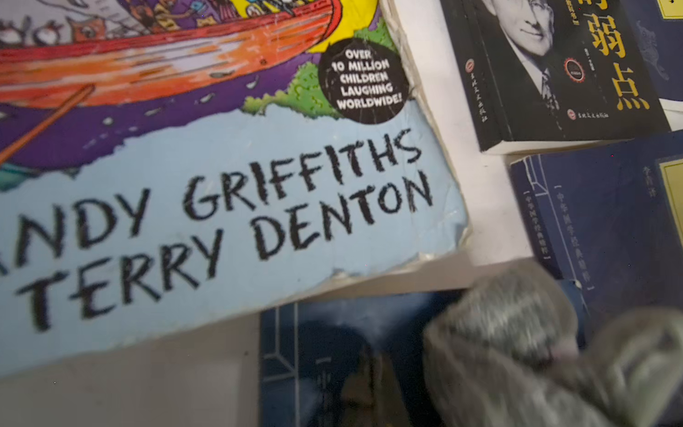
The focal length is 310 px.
What's the depth to the point at [181, 122] (mm)? A rough figure will do. 88
Which sits in front relative to the camera, the point at [556, 113] or the point at [75, 61]? point at [75, 61]
Distance of the point at [289, 75] from the lens (mm)? A rough figure will do. 98
is the point at [23, 280] closer than 170 mm to the camera
(yes/no) Yes
Please give distance of the point at [584, 300] from the point at [23, 280]. [mm] A rough figure will do. 194
